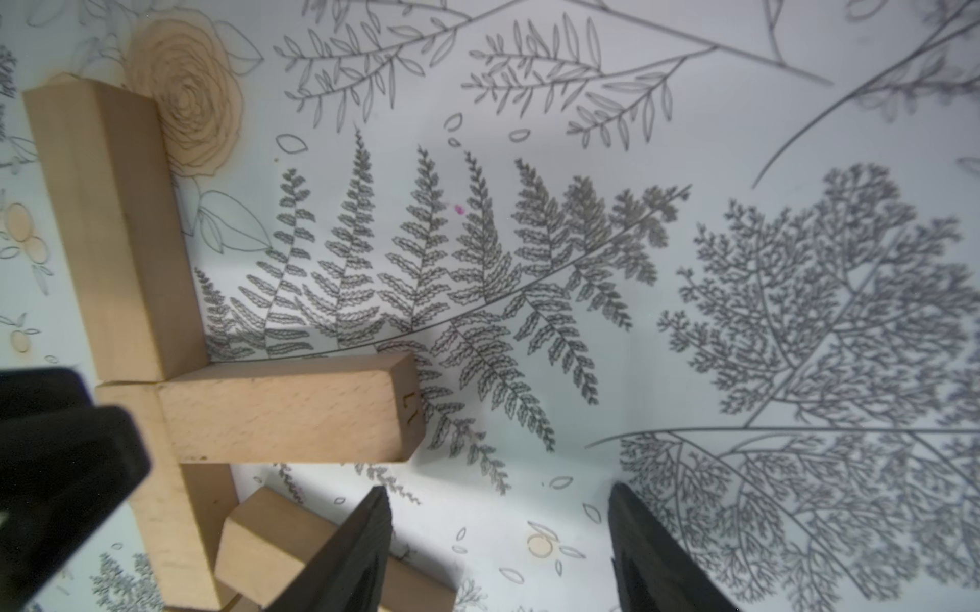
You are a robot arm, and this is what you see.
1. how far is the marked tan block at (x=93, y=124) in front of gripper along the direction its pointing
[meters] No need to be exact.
Approx. 0.03 m
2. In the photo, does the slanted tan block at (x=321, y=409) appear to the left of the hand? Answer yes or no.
Yes
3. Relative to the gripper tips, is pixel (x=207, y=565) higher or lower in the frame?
Lower
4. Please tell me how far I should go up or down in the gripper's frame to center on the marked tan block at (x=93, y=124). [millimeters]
Up 88 mm
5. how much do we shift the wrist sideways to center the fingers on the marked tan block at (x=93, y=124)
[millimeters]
Left 104 mm
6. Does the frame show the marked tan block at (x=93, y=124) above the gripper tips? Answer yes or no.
Yes
